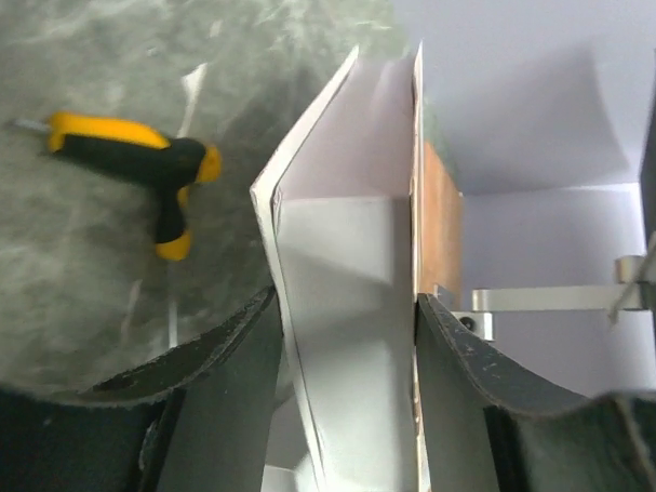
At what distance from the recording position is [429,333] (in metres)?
0.111

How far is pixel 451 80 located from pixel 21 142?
1.787 ft

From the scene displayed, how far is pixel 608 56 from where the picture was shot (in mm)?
519

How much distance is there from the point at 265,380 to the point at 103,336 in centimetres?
10.0

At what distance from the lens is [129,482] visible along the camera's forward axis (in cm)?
5.9

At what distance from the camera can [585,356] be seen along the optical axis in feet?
2.230

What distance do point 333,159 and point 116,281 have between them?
107 millimetres

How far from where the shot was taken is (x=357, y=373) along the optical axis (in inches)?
5.96

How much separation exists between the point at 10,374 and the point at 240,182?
14.3 cm

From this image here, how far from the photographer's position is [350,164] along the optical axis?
14.2 cm

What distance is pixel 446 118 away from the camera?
2.213 feet

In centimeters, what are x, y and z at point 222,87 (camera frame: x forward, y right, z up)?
(25.6, -5.6, 8.5)

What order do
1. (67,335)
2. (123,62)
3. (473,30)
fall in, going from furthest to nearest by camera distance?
(473,30) → (123,62) → (67,335)

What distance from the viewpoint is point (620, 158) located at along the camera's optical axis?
687mm

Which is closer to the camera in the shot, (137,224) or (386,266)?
(386,266)

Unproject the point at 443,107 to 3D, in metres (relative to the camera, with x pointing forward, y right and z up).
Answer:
(0.656, 0.167, 0.199)

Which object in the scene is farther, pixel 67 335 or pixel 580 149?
pixel 580 149

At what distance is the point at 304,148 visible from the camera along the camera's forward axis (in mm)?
155

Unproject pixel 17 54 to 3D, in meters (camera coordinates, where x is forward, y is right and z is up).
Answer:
(0.164, -0.103, 0.064)

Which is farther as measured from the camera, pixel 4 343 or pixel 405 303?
pixel 4 343

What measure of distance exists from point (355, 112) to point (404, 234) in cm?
8.1

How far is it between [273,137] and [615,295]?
42.2cm

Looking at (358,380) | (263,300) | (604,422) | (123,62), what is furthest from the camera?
(123,62)
